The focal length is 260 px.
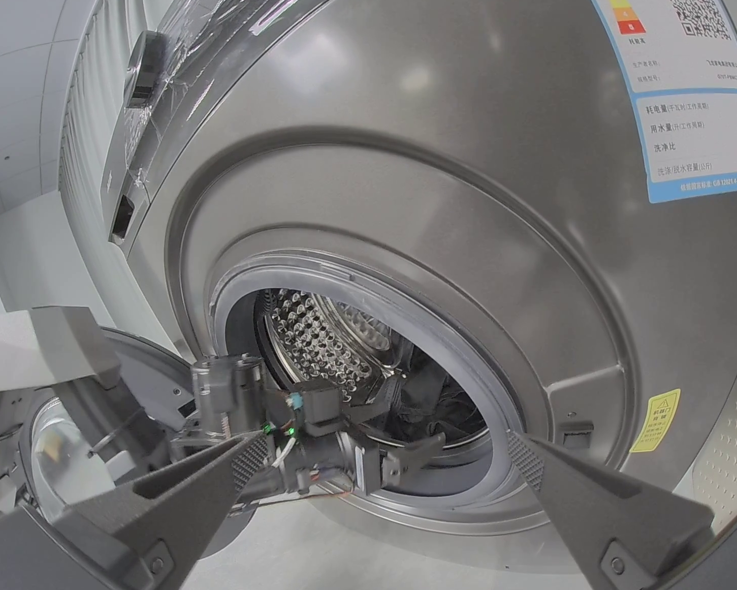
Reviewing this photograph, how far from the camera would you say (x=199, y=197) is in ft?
0.555

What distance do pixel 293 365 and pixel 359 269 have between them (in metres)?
0.297

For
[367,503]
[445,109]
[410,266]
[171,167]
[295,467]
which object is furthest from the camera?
[367,503]

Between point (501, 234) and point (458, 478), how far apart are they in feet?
0.878

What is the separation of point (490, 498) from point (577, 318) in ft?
0.670

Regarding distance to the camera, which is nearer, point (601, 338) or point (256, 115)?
point (601, 338)

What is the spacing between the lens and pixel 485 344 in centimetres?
12.8

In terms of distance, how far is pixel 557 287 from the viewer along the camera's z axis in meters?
0.094

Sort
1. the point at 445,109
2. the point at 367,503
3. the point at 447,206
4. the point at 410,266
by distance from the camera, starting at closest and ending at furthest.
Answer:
the point at 445,109 < the point at 447,206 < the point at 410,266 < the point at 367,503

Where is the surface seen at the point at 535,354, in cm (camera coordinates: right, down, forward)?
(8.3, 3.0, 11.6)

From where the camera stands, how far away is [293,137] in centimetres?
11.3

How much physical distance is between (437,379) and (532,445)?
1.248ft

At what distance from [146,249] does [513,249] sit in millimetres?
350

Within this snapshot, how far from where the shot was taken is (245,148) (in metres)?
0.128

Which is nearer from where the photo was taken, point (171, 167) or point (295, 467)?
point (171, 167)

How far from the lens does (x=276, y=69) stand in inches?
3.76

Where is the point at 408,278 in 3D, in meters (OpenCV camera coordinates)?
(0.020, -0.008, 0.131)

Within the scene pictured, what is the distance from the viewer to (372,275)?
0.138m

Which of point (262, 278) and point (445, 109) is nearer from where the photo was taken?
point (445, 109)

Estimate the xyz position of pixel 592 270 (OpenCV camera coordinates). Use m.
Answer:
(0.087, -0.010, 0.082)

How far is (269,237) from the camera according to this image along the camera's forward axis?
162 millimetres

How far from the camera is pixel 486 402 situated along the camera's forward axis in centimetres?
14.0

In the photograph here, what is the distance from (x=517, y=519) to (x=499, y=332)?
9.37 inches
